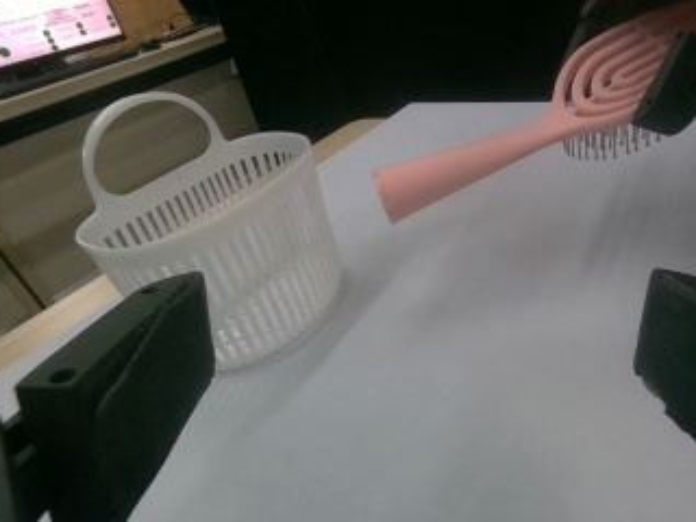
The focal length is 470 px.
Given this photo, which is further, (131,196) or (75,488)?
(131,196)

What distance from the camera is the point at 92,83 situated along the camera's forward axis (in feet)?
4.37

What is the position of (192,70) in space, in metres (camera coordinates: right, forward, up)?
(-0.462, 1.434, 0.568)

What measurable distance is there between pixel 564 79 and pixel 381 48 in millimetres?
1191

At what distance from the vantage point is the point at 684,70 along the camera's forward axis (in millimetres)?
182

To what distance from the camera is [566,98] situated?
0.24 meters

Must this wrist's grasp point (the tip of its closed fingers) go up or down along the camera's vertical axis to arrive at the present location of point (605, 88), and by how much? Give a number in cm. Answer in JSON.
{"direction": "up", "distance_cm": 9.6}

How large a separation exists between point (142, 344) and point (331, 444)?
0.530 feet

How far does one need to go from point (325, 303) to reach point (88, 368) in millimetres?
229

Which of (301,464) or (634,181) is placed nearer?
(301,464)

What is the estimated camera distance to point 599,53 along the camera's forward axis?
0.788 ft

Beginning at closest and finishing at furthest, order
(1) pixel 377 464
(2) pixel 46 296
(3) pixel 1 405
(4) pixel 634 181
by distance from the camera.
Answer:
(1) pixel 377 464 → (3) pixel 1 405 → (4) pixel 634 181 → (2) pixel 46 296

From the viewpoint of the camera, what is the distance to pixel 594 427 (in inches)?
7.42

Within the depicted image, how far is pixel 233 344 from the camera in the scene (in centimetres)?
26.0

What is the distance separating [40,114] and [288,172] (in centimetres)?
126.8

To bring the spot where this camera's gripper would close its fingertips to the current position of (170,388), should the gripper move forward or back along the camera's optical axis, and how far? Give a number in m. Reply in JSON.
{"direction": "back", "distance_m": 0.033}

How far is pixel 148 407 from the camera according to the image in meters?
0.07

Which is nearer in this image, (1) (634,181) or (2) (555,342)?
(2) (555,342)

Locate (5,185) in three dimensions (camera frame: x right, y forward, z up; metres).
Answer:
(-0.855, 1.229, 0.188)

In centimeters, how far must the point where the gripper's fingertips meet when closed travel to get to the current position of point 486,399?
12.5

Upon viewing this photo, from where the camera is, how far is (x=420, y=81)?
127.7 cm

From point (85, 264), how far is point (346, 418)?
4.601 feet

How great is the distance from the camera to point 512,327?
246 millimetres

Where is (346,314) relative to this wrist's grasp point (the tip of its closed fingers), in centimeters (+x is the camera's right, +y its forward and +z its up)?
(-1.7, 17.7, -2.5)

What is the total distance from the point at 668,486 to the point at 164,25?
2.15 m

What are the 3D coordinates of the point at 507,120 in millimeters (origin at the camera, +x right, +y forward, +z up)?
(168, 486, 148)

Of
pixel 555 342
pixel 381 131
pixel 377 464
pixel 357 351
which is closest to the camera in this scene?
pixel 377 464
